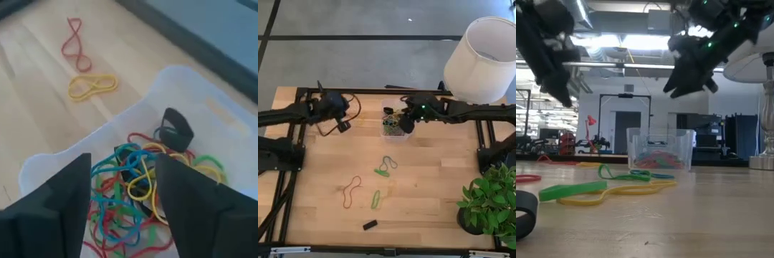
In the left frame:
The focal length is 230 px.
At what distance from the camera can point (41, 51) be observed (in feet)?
1.281

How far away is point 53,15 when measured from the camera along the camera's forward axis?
435 mm

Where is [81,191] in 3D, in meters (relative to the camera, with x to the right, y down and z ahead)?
(-0.016, 0.021, 0.077)

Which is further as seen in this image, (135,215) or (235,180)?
(235,180)

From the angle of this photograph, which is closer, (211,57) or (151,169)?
(151,169)

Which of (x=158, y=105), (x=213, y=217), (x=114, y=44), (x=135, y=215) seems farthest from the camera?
(x=114, y=44)

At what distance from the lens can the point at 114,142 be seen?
0.296 metres

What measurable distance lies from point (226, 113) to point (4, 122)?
0.992 feet

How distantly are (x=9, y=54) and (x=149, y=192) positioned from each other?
0.345 m

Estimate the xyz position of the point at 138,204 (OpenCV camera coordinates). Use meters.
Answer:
(0.008, 0.076, 0.236)

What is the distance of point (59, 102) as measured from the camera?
1.094 ft

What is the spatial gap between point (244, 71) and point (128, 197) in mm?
216

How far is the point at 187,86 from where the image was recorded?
328mm

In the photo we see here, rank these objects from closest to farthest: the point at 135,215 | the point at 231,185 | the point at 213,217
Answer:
the point at 213,217 < the point at 135,215 < the point at 231,185

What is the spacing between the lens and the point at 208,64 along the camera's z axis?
1.108 ft

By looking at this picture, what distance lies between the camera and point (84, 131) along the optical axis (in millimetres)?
307

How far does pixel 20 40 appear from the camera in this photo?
0.409 meters

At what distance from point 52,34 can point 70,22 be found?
0.042 metres

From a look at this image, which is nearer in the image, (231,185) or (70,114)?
(231,185)

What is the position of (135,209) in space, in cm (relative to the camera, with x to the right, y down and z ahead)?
(0.5, 8.0, 23.3)

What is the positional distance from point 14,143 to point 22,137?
0.014 meters

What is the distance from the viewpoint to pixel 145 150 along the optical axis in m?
0.259

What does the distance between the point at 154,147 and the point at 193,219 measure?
189 millimetres
